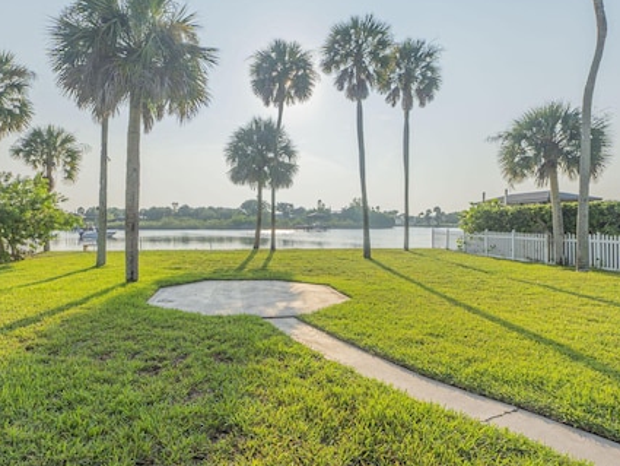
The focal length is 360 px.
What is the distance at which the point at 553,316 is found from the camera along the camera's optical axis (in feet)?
18.5

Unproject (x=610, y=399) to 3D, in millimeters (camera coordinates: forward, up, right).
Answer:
(2974, -1205, 2151)

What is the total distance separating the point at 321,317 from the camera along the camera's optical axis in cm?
510

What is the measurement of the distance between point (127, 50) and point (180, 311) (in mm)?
6076

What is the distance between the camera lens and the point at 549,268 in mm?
11959

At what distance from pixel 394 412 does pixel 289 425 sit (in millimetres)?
741

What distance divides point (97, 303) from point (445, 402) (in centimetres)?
524

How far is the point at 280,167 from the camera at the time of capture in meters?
21.7

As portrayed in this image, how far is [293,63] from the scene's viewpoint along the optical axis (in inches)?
691

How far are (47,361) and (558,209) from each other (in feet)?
49.5

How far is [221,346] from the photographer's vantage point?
370 centimetres

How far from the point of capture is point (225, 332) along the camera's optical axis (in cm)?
423

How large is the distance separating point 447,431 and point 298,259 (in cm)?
1116

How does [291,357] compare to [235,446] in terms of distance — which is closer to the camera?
[235,446]

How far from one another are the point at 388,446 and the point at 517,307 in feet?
15.9

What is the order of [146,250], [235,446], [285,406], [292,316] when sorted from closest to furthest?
[235,446] < [285,406] < [292,316] < [146,250]

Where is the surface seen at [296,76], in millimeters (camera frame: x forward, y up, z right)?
(17808, 7813, -790)

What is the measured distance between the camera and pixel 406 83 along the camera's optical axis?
17.7 metres

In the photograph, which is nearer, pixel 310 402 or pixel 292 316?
pixel 310 402

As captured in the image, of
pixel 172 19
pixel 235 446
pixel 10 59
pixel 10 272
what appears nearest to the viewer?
pixel 235 446

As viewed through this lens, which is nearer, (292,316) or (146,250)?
(292,316)

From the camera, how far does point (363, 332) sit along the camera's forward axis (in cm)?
448

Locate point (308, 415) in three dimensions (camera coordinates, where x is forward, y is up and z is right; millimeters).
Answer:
(2476, -1218, -33)
